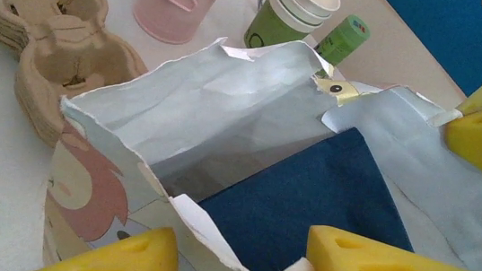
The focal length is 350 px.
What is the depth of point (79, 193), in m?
0.12
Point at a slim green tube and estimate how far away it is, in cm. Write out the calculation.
Position in the image: (343, 40)
Endpoints: (334, 29), (353, 50)
Apparent size = sqrt((353 - 334)^2 + (50 - 29)^2) = 28 px
Actual size ≈ 4.7 cm
Distance = focal length * actual size / apparent size = 350 * 4.7 / 28 = 58.8 cm
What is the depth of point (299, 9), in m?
0.46
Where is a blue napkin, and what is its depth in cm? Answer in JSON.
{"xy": [308, 198], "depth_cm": 20.4}
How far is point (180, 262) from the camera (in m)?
0.10
